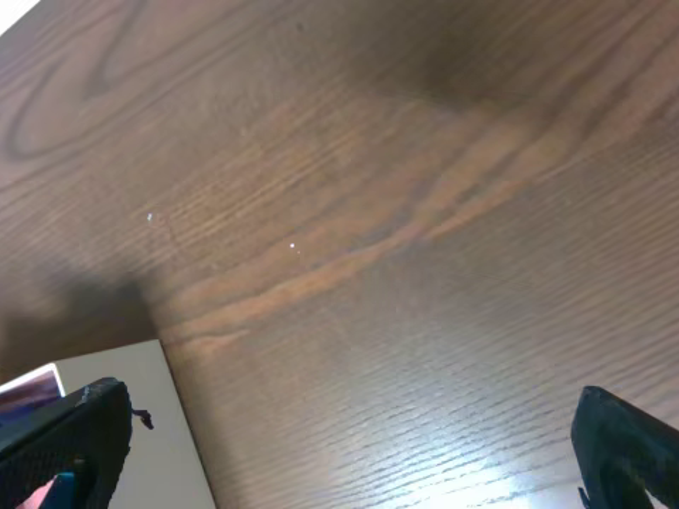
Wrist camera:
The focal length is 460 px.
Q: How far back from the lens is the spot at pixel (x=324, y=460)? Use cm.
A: 31.2 cm.
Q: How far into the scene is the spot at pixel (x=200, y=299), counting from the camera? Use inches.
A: 13.7 in.
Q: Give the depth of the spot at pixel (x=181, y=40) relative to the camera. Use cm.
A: 36.0 cm.
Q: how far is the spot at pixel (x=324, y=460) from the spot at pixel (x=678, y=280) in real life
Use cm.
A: 24.3 cm.
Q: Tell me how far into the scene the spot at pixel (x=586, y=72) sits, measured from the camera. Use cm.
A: 26.6 cm.
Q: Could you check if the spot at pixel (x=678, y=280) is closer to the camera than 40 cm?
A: Yep.
